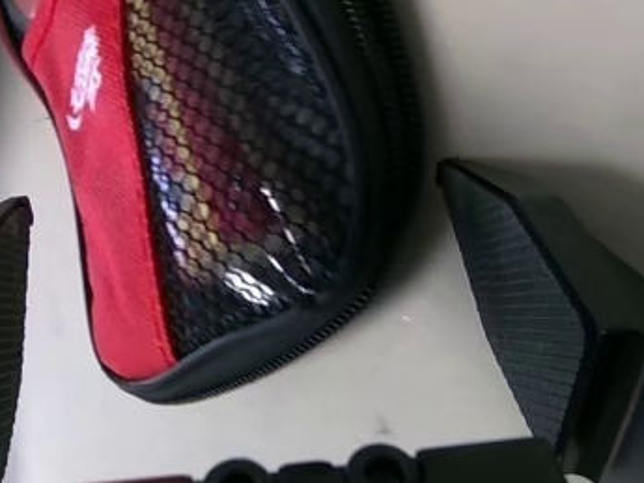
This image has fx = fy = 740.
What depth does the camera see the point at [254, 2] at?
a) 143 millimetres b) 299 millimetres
a) 143 millimetres
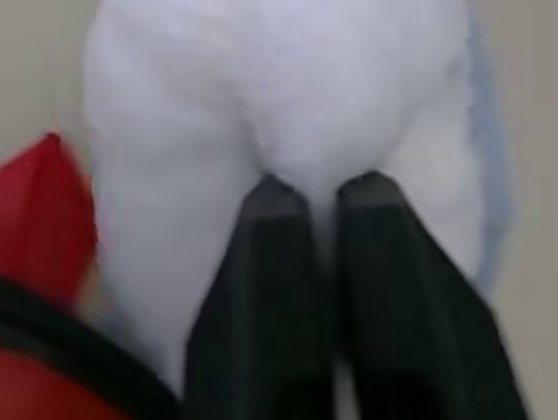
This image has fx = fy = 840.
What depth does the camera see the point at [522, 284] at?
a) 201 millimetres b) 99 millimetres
a) 201 millimetres
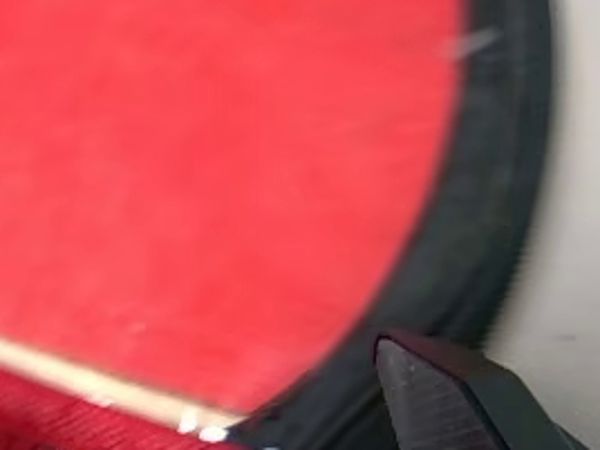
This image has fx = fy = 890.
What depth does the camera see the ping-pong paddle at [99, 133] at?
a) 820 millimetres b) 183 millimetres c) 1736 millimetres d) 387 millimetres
b) 183 millimetres
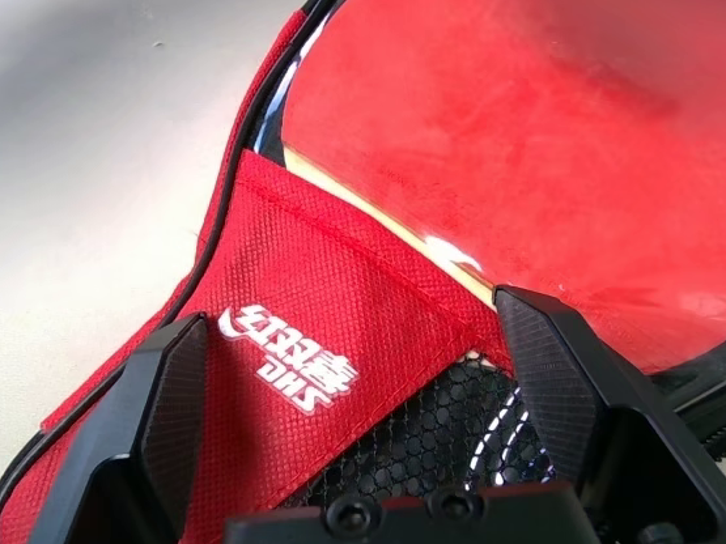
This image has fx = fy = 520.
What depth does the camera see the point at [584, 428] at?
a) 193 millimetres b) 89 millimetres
b) 89 millimetres
